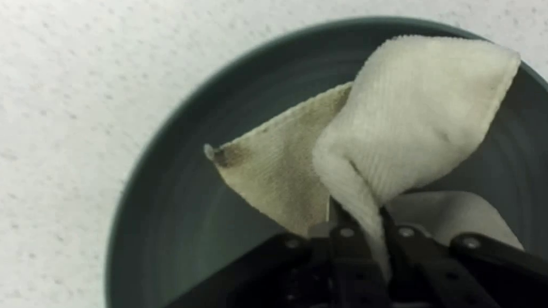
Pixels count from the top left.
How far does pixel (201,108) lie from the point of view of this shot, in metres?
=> approximately 0.175 metres
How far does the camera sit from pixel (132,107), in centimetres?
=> approximately 19.4 centimetres
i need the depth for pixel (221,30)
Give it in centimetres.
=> approximately 19.2 centimetres
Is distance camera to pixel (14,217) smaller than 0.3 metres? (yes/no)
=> yes
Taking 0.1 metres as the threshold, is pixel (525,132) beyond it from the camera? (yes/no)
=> yes
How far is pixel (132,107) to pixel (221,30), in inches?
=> approximately 2.2 inches
